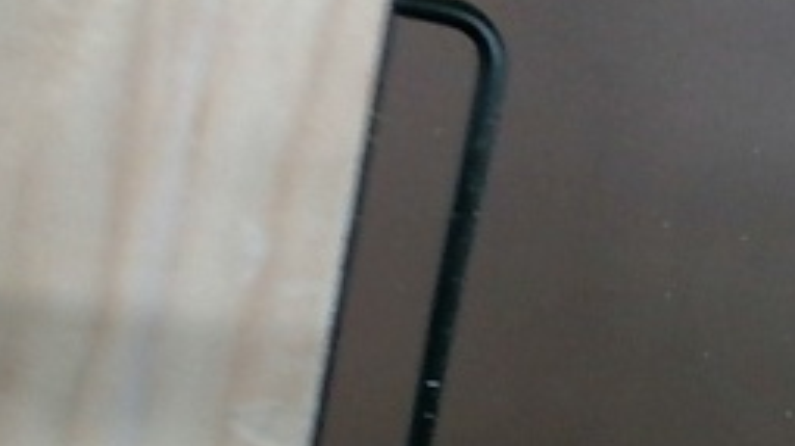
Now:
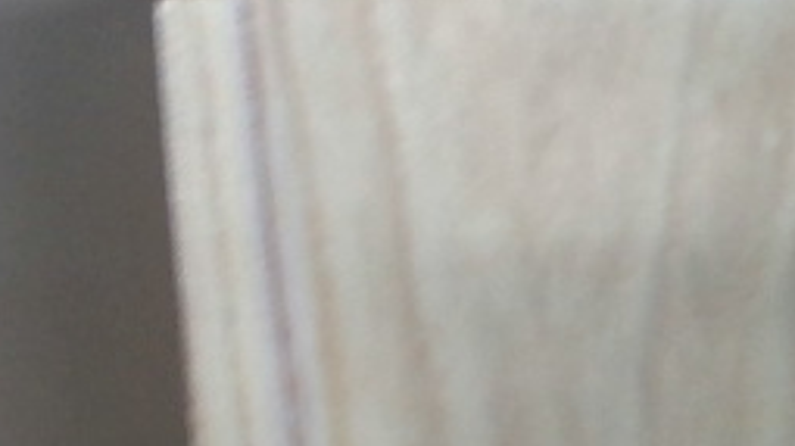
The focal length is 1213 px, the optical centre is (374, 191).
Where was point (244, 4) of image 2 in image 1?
out of view
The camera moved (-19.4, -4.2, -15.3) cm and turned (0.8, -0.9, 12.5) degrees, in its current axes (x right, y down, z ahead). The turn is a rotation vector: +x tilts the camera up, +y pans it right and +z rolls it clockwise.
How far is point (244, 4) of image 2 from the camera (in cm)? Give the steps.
Same point in image 1: out of view, so can't triangulate
Depth ~ 37.9 cm
